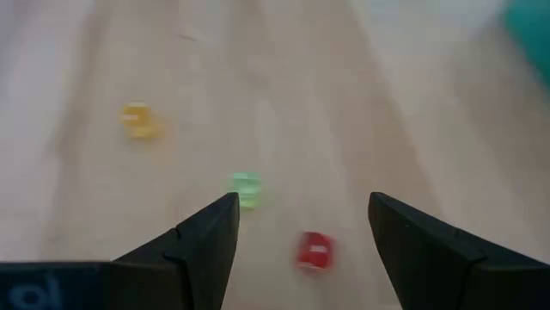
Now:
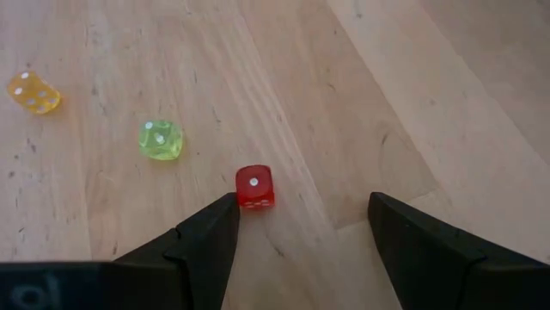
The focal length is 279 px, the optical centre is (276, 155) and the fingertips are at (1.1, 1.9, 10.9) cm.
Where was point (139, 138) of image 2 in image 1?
[229, 183]
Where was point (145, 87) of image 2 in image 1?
[232, 133]
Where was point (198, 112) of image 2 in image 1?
[274, 167]
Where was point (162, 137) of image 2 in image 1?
[247, 187]
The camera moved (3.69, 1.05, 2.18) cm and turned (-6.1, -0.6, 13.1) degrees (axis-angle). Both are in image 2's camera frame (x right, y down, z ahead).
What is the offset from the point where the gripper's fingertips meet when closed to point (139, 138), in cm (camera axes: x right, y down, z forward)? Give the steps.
In image 1: (229, 183)
Lens distortion: small
With the camera's turn undone = (229, 183) rotated by (6.1, 0.6, -13.1) degrees = (236, 163)
Disparity in x = 236 - 139 = 97 px
Pixels from centre = 236 - 276 = -40 px
Depth = (focal length * move right - pixels from centre * move ahead) / disparity = (279 * 3.69 - (-40) * 2.18) / 97 = (1029.51 - (-87.2)) / 97 = 1116.71 / 97 = 11.5 cm
Right of the camera = (x - centre x) * depth / focal length = (139 - 276) * 11.5 / 279 = -5.6 cm
Down from the camera = (y - centre y) * depth / focal length = (138 - 155) * 11.5 / 279 = -0.7 cm
Offset = (right, down, depth) - fingertips = (-5.6, -0.7, 11.5) - (1.1, 1.9, 10.9) = (-6.7, -2.6, 0.6) cm
Is that point where the fingertips would close? no
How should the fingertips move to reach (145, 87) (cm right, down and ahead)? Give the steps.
In image 1: (232, 133)
Lens distortion: small
With the camera's turn undone = (232, 133) rotated by (6.1, 0.6, -13.1) degrees = (227, 113)
Disparity in x = 227 - 145 = 82 px
Pixels from centre = 227 - 276 = -49 px
Depth = (focal length * move right - pixels from centre * move ahead) / disparity = (279 * 3.69 - (-49) * 2.18) / 82 = (1029.51 - (-106.82)) / 82 = 1136.33 / 82 = 13.9 cm
Right of the camera = (x - centre x) * depth / focal length = (145 - 276) * 13.9 / 279 = -6.5 cm
Down from the camera = (y - centre y) * depth / focal length = (87 - 155) * 13.9 / 279 = -3.4 cm
Offset = (right, down, depth) - fingertips = (-6.5, -3.4, 13.9) - (1.1, 1.9, 10.9) = (-7.6, -5.3, 3.0) cm
Is that point where the fingertips would close? no
